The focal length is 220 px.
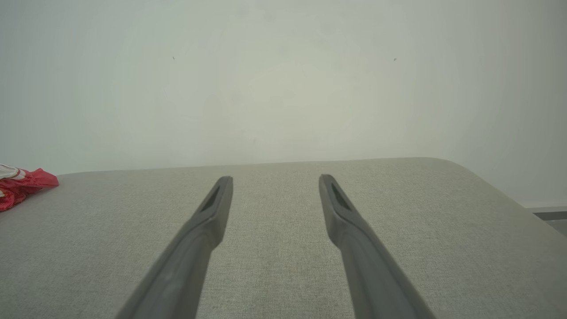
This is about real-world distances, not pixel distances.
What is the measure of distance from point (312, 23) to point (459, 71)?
0.413 metres

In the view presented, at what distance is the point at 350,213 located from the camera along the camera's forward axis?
0.083 metres

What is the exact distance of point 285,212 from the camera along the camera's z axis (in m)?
0.327

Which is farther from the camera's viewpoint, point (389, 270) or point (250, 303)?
point (250, 303)

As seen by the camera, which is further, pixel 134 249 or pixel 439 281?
pixel 134 249

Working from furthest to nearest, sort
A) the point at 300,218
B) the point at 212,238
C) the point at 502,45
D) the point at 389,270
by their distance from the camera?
the point at 502,45, the point at 300,218, the point at 212,238, the point at 389,270

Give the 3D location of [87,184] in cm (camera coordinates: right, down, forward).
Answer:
(-42.9, 5.6, 46.2)

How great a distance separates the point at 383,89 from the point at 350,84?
0.301 feet

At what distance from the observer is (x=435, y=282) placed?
22.3 cm

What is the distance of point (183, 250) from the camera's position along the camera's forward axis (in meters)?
0.069

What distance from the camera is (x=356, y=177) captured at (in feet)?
1.357

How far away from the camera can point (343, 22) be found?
529 millimetres

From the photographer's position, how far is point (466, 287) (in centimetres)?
21.6

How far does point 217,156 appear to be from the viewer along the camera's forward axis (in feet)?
2.289

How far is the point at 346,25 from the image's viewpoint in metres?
0.532

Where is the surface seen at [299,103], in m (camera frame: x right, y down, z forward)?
(0.047, -0.156, 0.617)

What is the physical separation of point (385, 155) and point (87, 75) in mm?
921

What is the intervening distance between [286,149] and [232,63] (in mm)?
288

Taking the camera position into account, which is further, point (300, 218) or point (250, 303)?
point (300, 218)

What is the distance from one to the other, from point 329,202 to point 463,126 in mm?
749

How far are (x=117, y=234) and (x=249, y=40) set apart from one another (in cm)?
50.8

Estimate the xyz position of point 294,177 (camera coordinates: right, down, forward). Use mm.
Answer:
(23, 37, 426)

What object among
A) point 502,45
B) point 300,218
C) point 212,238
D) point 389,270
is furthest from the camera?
point 502,45
